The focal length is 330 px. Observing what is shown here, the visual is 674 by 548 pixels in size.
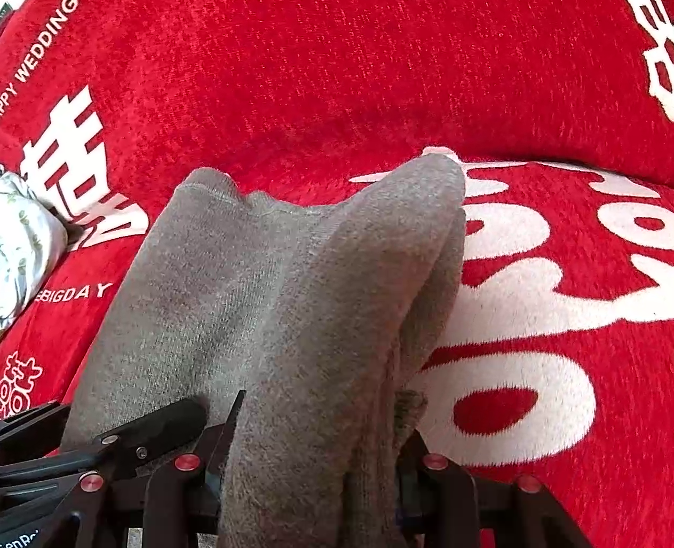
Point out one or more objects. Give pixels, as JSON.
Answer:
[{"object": "crumpled white floral-print cloth", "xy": [2, 230]}]

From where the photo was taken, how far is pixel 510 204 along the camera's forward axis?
238 millimetres

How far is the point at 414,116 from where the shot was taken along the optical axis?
10.11 inches

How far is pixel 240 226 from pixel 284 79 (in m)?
0.152

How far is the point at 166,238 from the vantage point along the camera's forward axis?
0.626 feet

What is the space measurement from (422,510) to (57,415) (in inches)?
6.93

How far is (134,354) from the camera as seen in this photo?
0.136 meters

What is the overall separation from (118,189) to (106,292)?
158mm

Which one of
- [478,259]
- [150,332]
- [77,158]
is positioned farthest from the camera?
[77,158]

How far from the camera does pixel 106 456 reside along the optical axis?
0.269 feet

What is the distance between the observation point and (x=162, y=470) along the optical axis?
0.064 meters

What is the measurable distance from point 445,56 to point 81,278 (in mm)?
549

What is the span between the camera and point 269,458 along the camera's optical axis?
0.067 metres

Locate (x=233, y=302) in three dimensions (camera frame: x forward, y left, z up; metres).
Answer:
(0.162, 0.053, -0.014)

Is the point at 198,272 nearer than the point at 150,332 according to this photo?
No

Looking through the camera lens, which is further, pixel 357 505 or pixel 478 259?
pixel 478 259

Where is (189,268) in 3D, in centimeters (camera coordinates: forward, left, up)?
(17.9, 8.6, 0.5)

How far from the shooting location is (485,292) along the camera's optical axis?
18.6 cm
